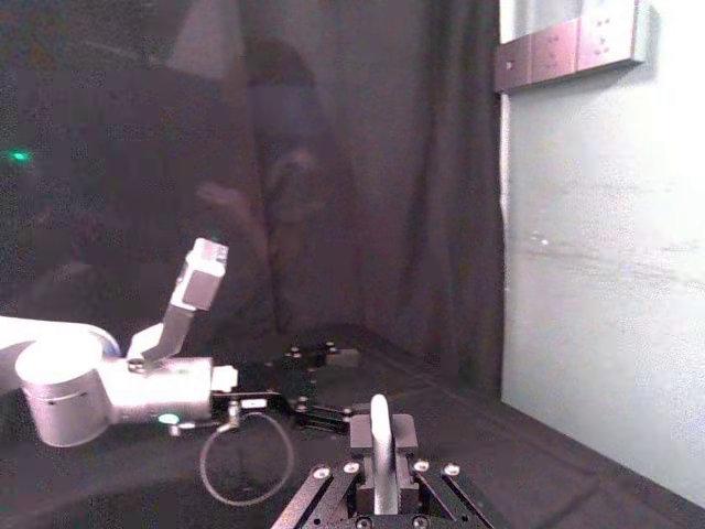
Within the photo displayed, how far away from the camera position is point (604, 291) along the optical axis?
75.2 cm

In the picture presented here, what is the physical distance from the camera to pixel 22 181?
666 mm

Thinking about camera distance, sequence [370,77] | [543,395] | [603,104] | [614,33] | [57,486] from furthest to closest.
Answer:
1. [543,395]
2. [370,77]
3. [603,104]
4. [614,33]
5. [57,486]

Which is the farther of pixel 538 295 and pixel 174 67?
pixel 538 295

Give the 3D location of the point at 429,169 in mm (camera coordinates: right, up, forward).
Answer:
(156, 195, 879)

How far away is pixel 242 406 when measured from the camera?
40.3 centimetres

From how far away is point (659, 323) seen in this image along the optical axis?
68.2 cm

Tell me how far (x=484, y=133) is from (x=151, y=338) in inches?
29.04

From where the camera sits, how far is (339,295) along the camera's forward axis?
91.4 centimetres

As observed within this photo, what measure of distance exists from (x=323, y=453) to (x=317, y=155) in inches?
21.14

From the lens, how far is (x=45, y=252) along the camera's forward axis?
700 mm

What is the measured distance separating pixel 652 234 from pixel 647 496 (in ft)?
1.38

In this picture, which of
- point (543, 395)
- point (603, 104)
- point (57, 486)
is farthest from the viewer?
point (543, 395)

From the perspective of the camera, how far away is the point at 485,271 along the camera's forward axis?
903 millimetres

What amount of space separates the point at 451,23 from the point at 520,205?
0.38 metres

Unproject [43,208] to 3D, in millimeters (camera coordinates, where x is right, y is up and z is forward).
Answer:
(-491, 90, 684)

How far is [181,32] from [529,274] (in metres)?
0.77

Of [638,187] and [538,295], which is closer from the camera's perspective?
[638,187]

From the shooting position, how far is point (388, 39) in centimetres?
80.7

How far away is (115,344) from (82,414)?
0.255ft

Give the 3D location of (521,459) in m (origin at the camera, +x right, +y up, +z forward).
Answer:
(0.187, -0.214, 0.475)

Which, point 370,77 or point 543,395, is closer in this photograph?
point 370,77

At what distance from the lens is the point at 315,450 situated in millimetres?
504
